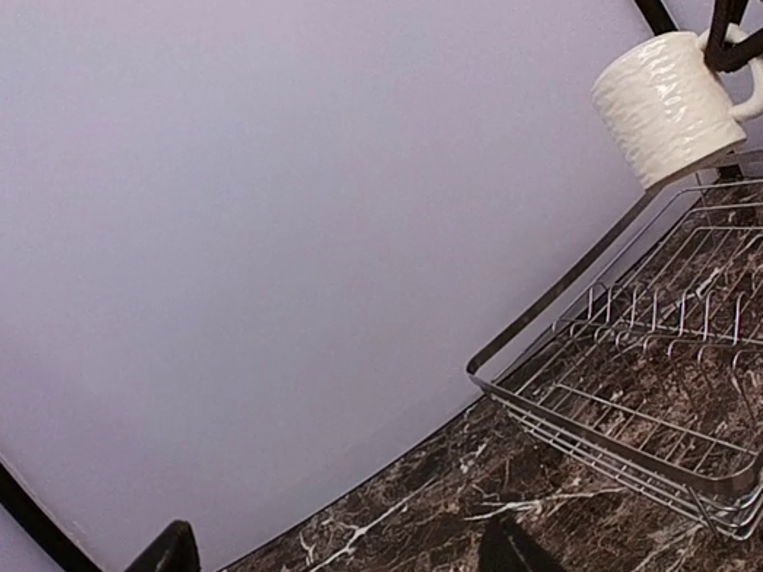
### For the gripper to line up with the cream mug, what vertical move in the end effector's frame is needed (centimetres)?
up 8.1 centimeters

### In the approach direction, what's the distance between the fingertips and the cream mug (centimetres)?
21.8 centimeters

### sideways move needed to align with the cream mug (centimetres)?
right 21.3 centimeters

